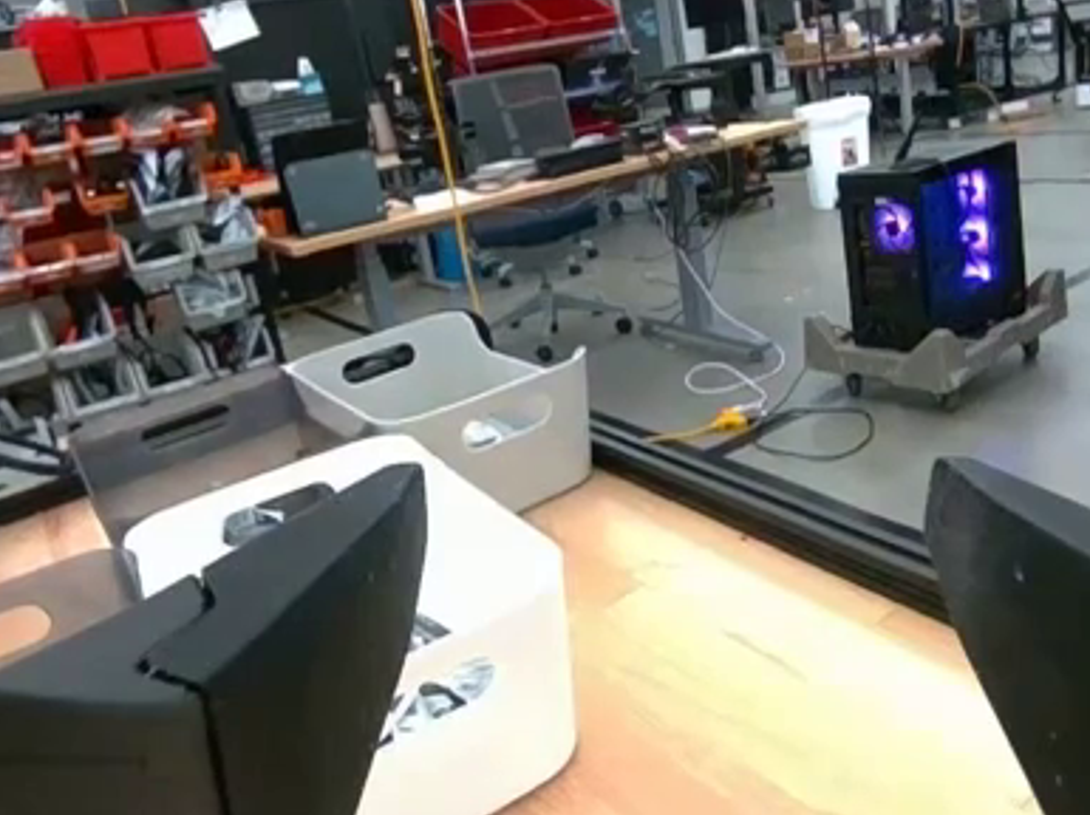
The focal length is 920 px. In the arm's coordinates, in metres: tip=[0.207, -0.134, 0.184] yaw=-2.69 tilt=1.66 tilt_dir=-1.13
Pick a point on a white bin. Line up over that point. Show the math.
White bin: at (488, 408)
Spot straight below the gripper: below the picture
Gap right in the picture ≈ -0.084 m
Gap up in the picture ≈ 0.376 m
Picture right, in the arm's axes = (cos(yaw), sin(yaw)) = (cos(-2.69), sin(-2.69)) = (-0.900, -0.436)
Picture up, in the arm's axes = (-sin(yaw), cos(yaw)) = (0.436, -0.900)
Move = gap right × picture right + gap up × picture up = -0.084 × (-0.900, -0.436) + 0.376 × (0.436, -0.900) = (0.240, -0.302) m
New position = tip + move = (0.207, -0.134) + (0.240, -0.302) = (0.447, -0.436) m
Distance to move = √(0.240² + (-0.302)²) = 0.386 m
Already lined up (within 0.02 m)? 0.386 ≥ 0.02, so no
